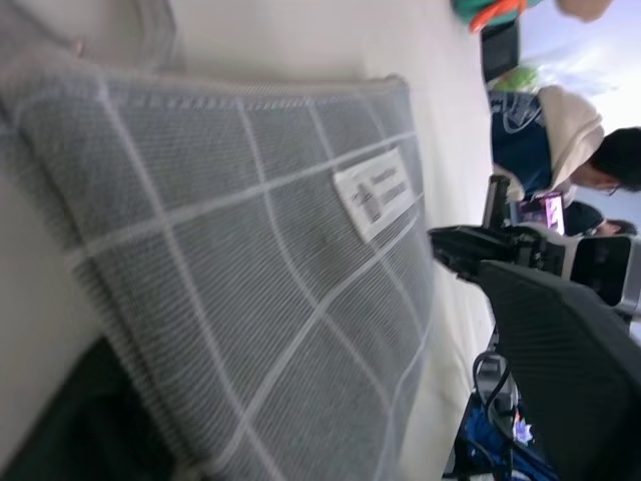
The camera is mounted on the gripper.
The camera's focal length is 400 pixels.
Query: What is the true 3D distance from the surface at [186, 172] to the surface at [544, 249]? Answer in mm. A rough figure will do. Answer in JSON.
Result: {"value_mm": 240}
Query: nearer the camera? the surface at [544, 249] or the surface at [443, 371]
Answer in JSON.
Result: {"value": "surface at [544, 249]"}
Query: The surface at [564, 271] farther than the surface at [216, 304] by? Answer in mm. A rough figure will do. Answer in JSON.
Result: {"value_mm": 176}
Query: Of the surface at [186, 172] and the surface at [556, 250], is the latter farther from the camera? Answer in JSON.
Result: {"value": true}
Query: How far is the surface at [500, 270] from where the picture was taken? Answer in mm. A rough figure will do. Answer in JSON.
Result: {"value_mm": 91}
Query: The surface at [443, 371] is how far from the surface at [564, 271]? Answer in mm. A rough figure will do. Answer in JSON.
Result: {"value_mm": 120}
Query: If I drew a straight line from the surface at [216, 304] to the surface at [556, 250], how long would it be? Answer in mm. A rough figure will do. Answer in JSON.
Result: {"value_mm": 243}
